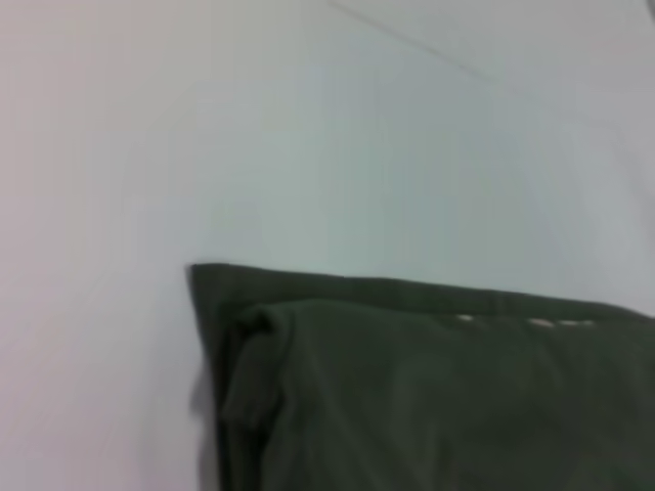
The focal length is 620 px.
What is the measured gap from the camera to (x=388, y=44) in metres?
0.49

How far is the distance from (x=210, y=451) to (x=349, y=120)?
24.1 centimetres

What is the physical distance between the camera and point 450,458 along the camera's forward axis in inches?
12.77

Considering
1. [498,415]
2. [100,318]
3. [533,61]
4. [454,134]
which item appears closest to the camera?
[100,318]

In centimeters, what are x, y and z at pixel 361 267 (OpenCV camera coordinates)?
(2.5, 1.1, 37.3)

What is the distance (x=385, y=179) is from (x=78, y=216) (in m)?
0.21

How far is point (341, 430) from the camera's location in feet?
0.90

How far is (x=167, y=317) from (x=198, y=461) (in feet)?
0.21

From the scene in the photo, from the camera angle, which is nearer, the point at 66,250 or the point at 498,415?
the point at 66,250

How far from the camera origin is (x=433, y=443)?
1.042ft

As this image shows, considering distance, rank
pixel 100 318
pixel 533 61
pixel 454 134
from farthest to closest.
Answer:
pixel 533 61, pixel 454 134, pixel 100 318

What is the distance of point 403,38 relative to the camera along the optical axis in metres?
0.51

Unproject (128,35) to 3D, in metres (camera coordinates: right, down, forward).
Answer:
(-0.101, -0.113, 0.332)

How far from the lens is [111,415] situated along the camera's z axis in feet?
0.82

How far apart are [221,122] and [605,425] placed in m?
0.32

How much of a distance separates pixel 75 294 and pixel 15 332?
2.8cm

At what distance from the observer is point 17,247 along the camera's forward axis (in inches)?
9.96

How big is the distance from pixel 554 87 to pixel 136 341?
55.6 cm

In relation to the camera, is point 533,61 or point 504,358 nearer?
point 504,358

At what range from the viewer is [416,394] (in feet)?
1.05

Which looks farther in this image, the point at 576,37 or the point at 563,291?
the point at 576,37

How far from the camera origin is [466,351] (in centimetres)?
36.6

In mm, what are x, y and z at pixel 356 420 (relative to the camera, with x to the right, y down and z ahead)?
(16, 78, 284)
